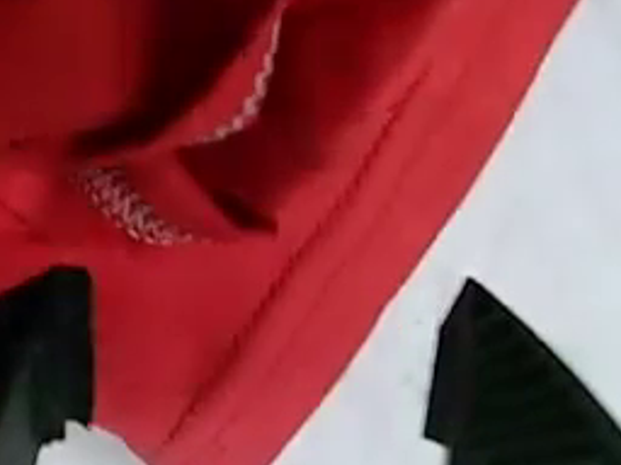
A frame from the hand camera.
From the viewpoint of this photo, the surface at (110, 245) is 7 inches away.
The surface at (476, 102) sits 7 inches from the camera.
Comparing the surface at (178, 250) with the surface at (20, 81), the nearer to the camera is the surface at (20, 81).
Measured from the camera, the surface at (500, 1) is 7 inches away.
The surface at (258, 37) appears at a camera distance of 6 inches.
Looking through the camera, the surface at (573, 102) is about 8 inches away.
A straight line from the surface at (20, 81) to the surface at (500, 1) would be 3 inches long.
The Euclidean distance from the surface at (258, 37) to the surface at (110, 245) measures 2 inches.
